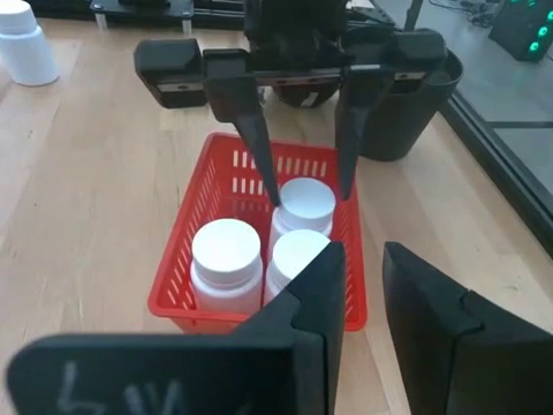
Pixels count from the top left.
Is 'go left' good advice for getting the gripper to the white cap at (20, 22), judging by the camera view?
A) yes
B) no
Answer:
A) yes
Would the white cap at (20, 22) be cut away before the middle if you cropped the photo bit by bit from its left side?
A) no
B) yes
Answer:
B) yes
